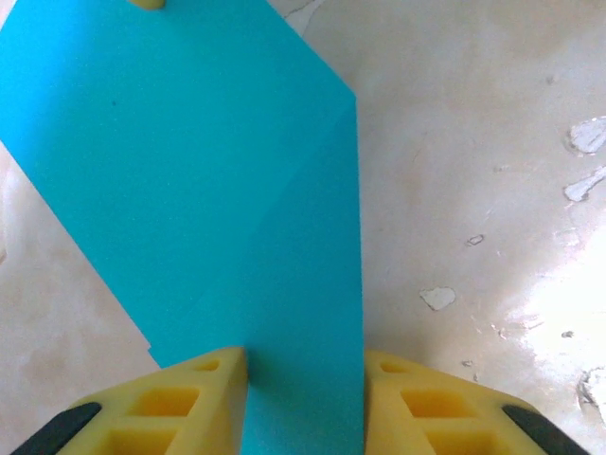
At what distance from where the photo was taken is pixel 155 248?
109 millimetres

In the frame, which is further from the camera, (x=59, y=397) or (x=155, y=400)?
(x=59, y=397)

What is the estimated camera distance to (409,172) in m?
0.090

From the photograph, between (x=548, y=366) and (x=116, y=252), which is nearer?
(x=548, y=366)

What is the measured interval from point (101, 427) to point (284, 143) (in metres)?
0.068

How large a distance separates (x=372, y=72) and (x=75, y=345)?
135mm

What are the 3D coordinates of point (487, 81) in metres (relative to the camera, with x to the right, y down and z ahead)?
(0.043, -0.034, 0.083)

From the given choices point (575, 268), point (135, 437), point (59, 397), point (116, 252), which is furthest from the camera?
point (59, 397)

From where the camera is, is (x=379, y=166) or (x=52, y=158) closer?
(x=379, y=166)

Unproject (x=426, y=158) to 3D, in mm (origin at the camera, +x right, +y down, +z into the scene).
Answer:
(31, -17, 89)

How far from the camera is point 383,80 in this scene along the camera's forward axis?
0.296 feet

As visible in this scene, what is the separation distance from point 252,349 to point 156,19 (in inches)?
3.54

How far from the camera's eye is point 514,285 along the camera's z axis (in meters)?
0.086

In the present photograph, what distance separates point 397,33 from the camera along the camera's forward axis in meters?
0.088

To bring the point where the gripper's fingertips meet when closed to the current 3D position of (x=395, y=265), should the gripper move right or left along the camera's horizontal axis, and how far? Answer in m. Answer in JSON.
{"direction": "right", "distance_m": 0.024}

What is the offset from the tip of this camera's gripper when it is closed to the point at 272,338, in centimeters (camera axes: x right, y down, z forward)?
(-0.7, -0.7, 0.1)

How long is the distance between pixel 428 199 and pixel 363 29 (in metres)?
0.044

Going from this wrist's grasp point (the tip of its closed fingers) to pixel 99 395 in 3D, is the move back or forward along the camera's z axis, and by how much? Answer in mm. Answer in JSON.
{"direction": "back", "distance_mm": 26}

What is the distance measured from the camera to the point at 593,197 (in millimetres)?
79

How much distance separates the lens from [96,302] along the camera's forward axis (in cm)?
12.9

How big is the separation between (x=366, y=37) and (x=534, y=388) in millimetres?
92

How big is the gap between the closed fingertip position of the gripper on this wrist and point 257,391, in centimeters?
1.6

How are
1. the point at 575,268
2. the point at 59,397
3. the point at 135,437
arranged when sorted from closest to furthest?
the point at 135,437 → the point at 575,268 → the point at 59,397

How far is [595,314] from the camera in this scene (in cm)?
8.1

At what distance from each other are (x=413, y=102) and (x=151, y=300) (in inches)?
3.65

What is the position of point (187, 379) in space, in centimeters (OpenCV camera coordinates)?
(-2.2, 3.0, 7.4)

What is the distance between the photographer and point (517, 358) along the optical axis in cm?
8.7
